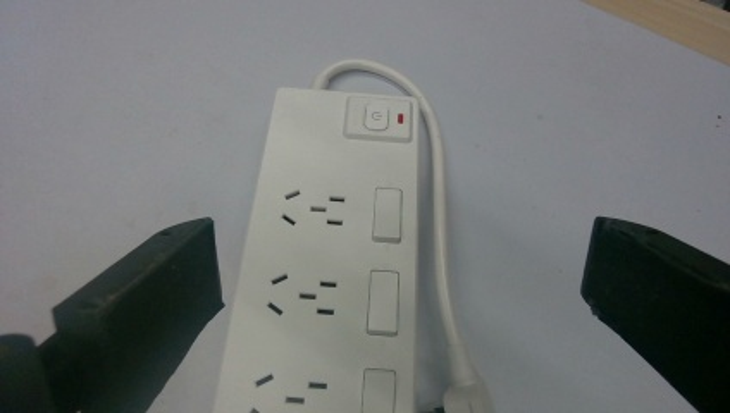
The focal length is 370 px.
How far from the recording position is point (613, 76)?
0.893 feet

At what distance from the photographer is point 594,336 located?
0.653 feet

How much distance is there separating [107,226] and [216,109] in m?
0.096

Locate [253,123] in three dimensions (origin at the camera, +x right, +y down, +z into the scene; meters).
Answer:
(-0.071, -0.055, 0.242)

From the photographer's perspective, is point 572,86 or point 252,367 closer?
point 252,367

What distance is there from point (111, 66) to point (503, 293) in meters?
0.294

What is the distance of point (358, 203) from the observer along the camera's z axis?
0.642ft

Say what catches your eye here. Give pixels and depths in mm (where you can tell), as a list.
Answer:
- small red light (400,121): 215 mm
- power strip (322,258): 183 mm
- cord (436,198)

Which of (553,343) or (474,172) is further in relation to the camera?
(474,172)

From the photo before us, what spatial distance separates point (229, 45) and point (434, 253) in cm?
20.6

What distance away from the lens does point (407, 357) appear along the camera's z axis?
16.7 centimetres

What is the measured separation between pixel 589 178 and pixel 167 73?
0.289 meters

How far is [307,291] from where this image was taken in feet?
0.581

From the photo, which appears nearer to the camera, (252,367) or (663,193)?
(252,367)

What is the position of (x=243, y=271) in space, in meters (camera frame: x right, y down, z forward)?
(-0.058, 0.031, 0.180)

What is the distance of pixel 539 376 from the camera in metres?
0.190

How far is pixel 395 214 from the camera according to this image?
193mm

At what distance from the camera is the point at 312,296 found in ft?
0.578
